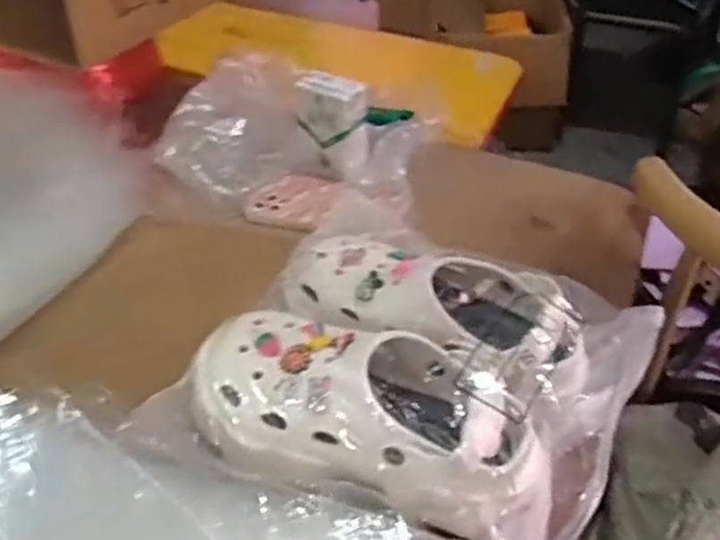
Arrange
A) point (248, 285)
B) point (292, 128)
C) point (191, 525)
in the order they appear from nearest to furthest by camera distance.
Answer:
point (191, 525) → point (248, 285) → point (292, 128)

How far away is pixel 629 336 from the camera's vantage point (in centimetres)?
54.3

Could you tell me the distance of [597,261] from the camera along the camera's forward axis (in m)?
0.708

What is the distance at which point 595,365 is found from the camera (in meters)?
0.547

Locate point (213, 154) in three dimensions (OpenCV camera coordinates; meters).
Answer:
(-0.153, -0.122, 0.811)

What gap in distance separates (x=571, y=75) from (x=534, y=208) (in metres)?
1.171

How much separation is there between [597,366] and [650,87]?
56.38 inches

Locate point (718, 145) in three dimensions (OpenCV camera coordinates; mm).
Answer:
(877, -304, 1669)

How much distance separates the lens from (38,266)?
2.376 ft

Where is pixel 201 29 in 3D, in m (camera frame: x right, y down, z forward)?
(-0.222, -0.348, 1.107)

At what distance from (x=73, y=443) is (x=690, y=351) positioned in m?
0.669

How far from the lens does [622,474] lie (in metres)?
0.637

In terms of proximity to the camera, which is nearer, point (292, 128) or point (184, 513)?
point (184, 513)

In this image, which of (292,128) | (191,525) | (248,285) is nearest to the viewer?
(191,525)

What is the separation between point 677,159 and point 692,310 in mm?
1273

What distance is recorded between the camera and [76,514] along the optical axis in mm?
466

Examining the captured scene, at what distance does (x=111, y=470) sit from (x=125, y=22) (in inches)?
18.59

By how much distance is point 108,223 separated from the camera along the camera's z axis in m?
0.744

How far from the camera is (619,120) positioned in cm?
186.1

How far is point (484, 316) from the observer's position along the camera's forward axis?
59.1 cm

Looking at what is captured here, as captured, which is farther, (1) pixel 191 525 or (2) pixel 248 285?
(2) pixel 248 285

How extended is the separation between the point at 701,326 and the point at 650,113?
1.180 metres
